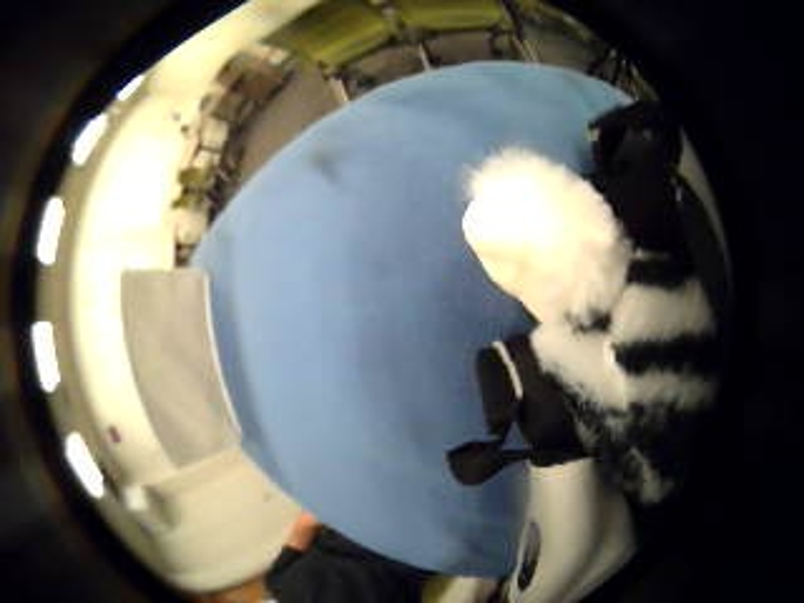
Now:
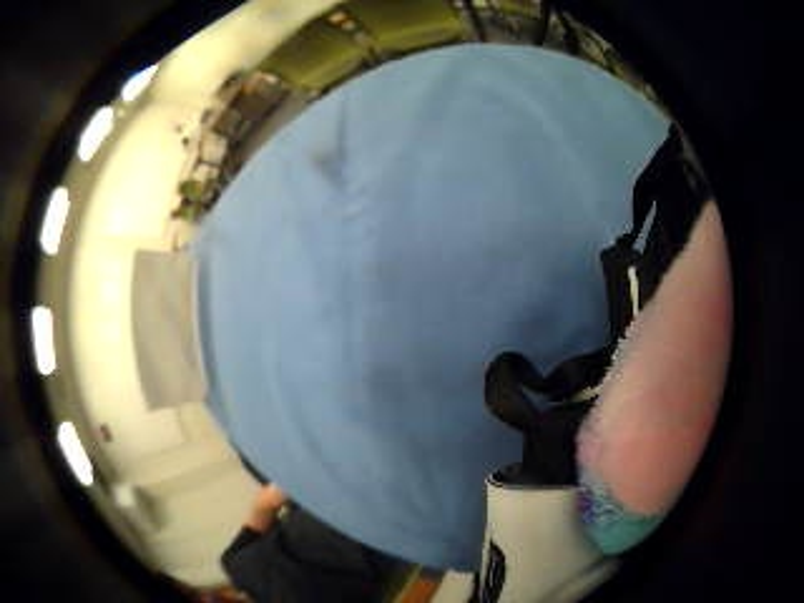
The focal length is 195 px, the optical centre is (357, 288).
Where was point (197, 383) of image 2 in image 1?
[228, 429]
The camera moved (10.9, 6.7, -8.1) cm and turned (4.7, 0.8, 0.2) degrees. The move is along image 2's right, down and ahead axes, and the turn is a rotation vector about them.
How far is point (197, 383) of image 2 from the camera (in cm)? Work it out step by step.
In image 1: (228, 429)
Lens distortion: too large to triangulate
Estimated depth ≈ 30.4 cm
